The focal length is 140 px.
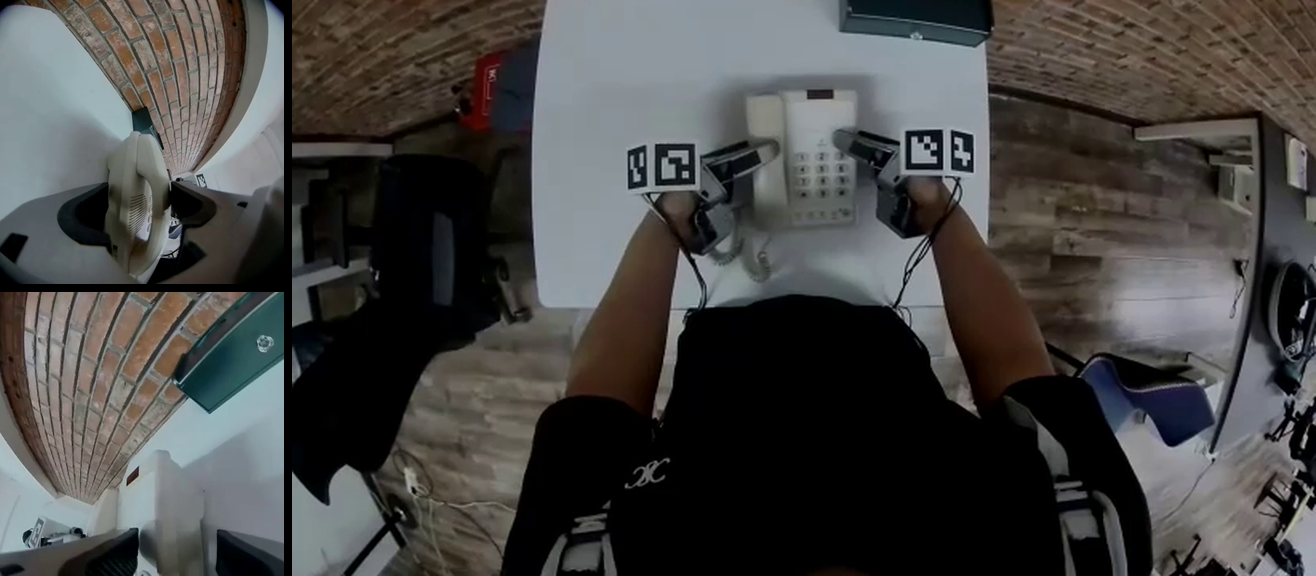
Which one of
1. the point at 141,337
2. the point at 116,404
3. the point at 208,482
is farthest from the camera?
the point at 116,404

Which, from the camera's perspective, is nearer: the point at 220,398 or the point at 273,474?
the point at 273,474

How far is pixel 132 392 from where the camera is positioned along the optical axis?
1.374 feet

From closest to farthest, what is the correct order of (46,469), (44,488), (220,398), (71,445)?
(220,398) → (71,445) → (46,469) → (44,488)

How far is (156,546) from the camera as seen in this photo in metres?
0.071

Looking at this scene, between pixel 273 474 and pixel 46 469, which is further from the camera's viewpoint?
pixel 46 469

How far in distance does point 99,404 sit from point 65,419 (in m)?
0.239

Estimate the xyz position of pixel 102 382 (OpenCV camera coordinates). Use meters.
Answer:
(-0.117, -0.152, 0.424)

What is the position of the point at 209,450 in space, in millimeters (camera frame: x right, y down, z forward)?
(87, 20, 170)

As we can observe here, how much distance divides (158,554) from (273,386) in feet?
0.638

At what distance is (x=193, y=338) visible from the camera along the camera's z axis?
26.5 cm

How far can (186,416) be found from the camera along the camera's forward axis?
30.9cm

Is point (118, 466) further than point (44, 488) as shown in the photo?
No

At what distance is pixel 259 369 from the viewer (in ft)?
0.451

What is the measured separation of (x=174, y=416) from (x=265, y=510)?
1.131 feet

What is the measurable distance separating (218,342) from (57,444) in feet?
3.118

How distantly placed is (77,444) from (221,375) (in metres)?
0.759

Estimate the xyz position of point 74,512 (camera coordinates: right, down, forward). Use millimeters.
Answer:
(-1277, 1340, 2269)

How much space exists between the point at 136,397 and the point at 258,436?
360 millimetres

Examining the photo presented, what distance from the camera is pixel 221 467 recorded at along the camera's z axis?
13.4 centimetres

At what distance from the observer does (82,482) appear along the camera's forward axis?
1.327 meters

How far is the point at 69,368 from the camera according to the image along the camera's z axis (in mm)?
422

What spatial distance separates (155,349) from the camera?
310 millimetres
